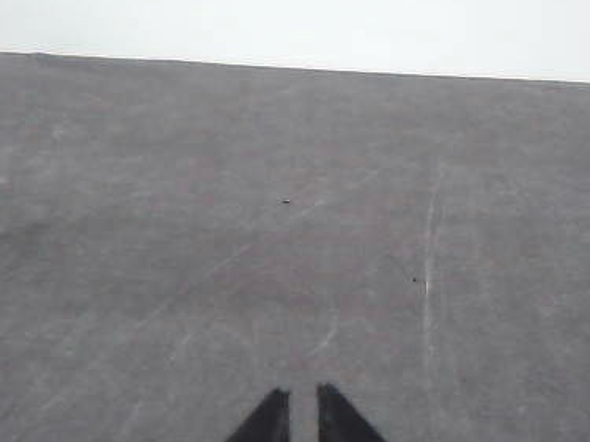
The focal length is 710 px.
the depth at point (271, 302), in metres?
0.362

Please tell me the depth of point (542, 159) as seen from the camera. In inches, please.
21.4

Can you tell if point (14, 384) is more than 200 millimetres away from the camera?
yes

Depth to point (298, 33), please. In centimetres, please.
69.9

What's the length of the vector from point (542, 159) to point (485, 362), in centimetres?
26.1

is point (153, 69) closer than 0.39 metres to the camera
no

